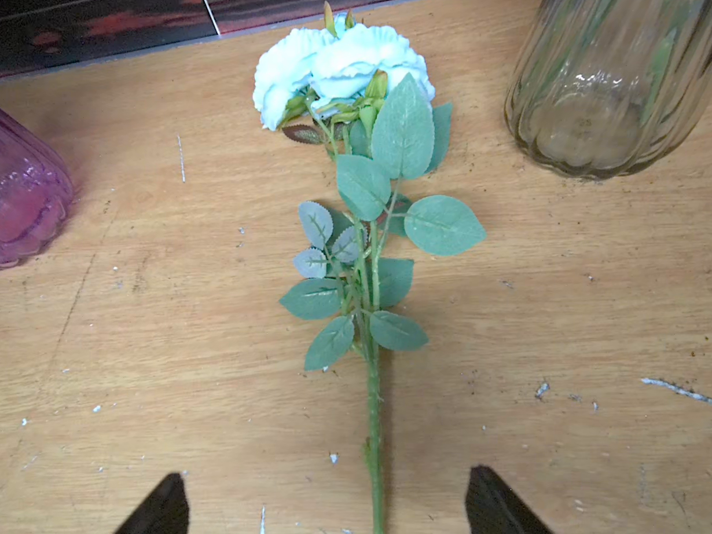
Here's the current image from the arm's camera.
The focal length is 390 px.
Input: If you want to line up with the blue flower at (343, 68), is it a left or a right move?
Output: My answer: right.
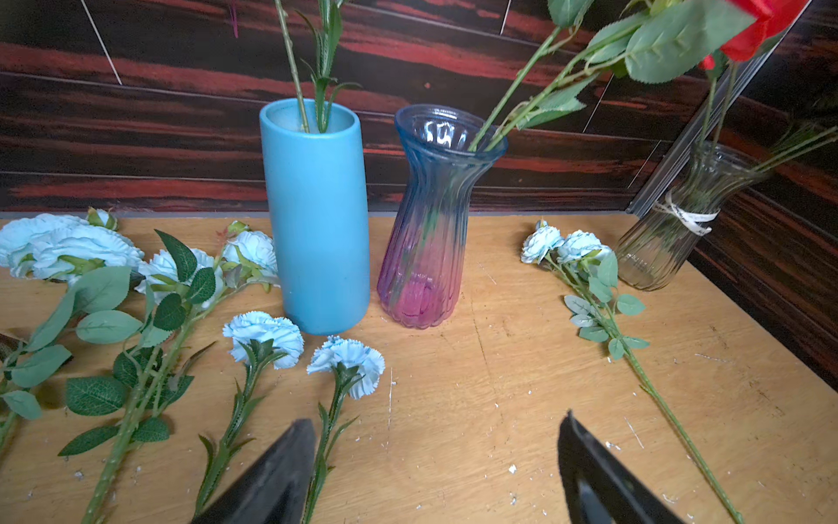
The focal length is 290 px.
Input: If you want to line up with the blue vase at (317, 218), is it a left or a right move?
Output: My answer: left.
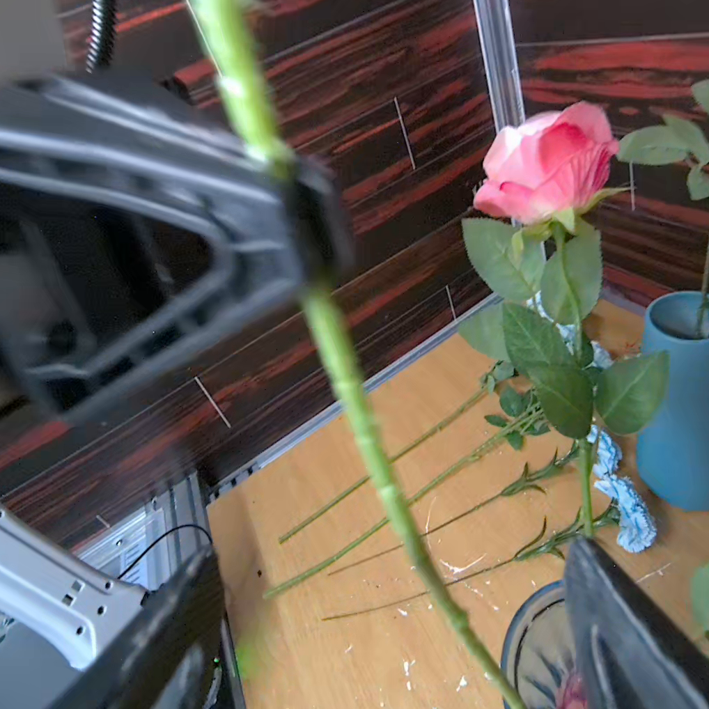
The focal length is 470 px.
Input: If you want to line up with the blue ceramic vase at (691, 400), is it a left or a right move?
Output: My answer: right.
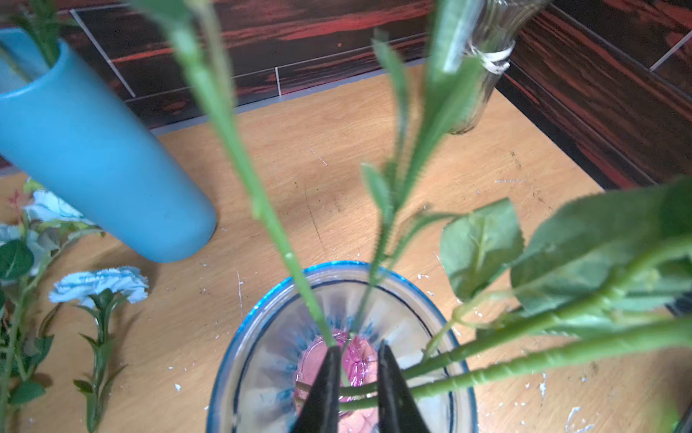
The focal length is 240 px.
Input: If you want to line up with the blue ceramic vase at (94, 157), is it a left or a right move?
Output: My answer: left.
